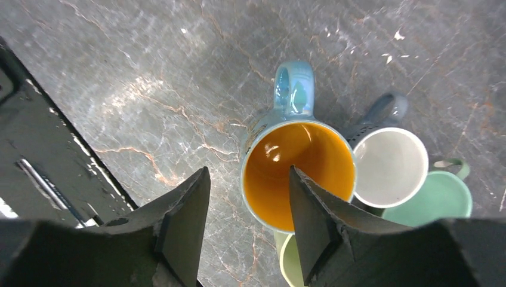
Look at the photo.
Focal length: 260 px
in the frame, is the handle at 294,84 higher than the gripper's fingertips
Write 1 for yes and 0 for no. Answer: 1.
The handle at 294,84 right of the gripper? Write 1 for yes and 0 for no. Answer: 1
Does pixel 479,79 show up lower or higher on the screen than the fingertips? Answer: Pixel 479,79 is higher in the 2D image.
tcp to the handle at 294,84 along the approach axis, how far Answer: Around 0.067 m to go.
